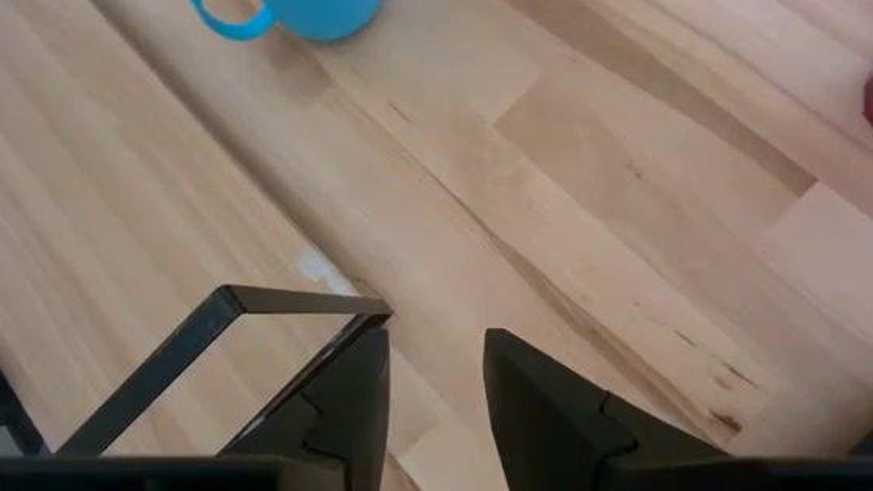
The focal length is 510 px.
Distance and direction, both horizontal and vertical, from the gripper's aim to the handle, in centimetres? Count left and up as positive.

[+11.2, +7.9]

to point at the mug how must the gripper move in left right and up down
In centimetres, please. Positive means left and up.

[+5.3, +9.2]

